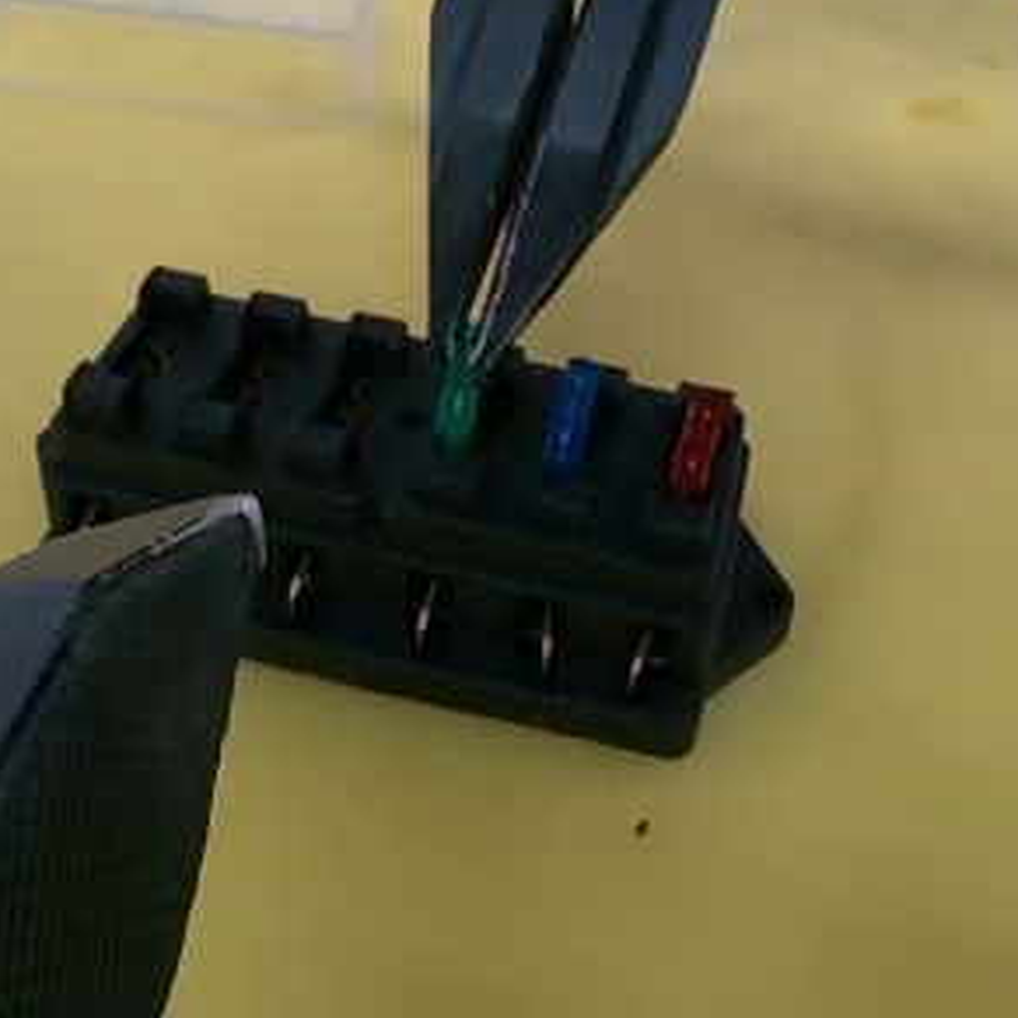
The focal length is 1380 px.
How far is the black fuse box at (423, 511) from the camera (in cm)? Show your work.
True span ≈ 10.5 cm
Endpoints: (50, 425), (793, 598)
Apparent span = sqrt((793 - 50)^2 + (598 - 425)^2) = 763 px
Distance = focal length * true span / apparent span = 1380 * 10.5 / 763 = 19.0 cm
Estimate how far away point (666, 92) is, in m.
0.174
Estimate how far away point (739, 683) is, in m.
0.194
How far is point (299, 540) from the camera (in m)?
0.179
